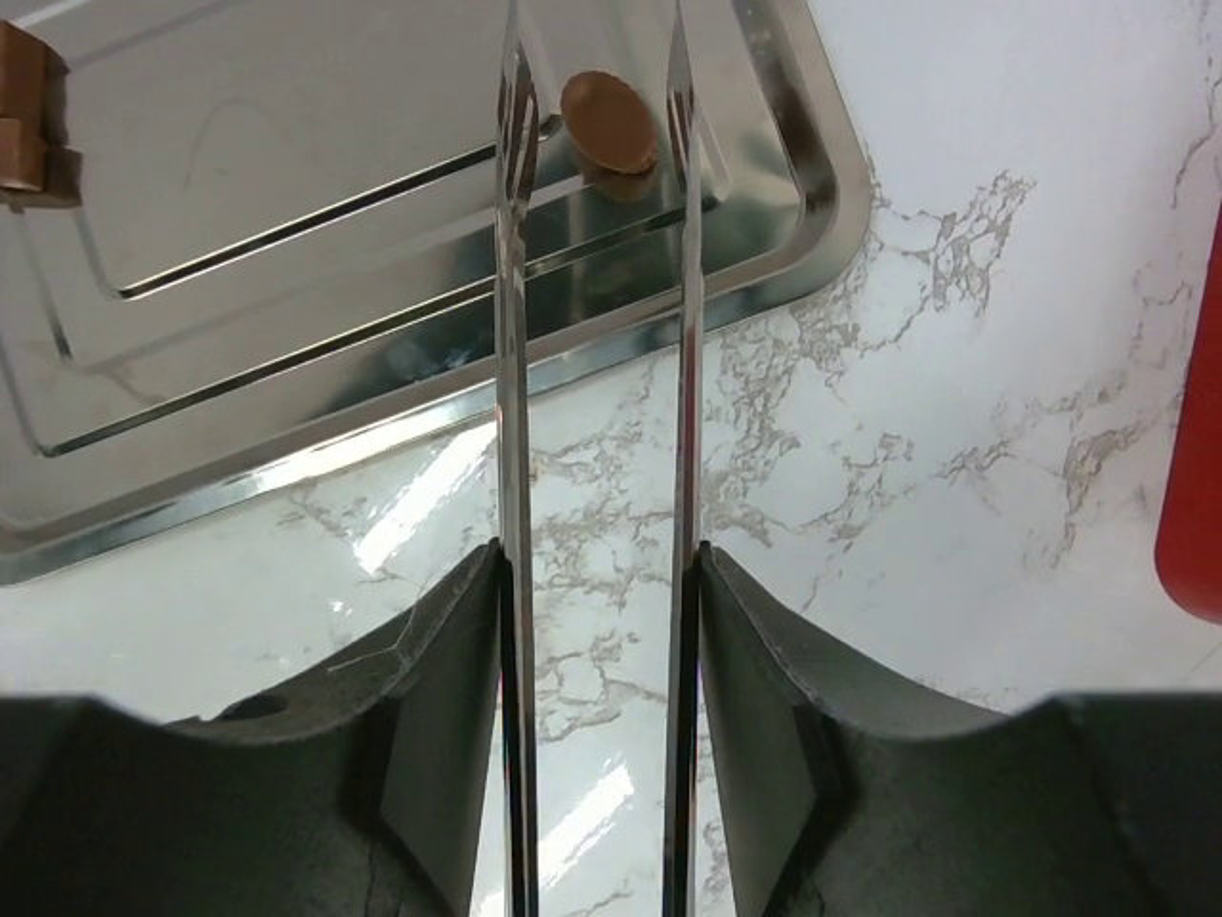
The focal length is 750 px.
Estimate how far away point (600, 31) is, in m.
0.255
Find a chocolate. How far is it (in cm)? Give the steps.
Position in the image: (608, 123)
Endpoints: (588, 71), (630, 174)
Span in the image = √((630 − 588)² + (174 − 71)²) = 111 px
Actual span ≈ 3.6 cm
Distance = focal length × actual span ÷ span in the image = 750 × 3.6 ÷ 111 = 24.3 cm
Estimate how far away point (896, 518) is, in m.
0.248
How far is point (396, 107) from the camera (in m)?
0.260
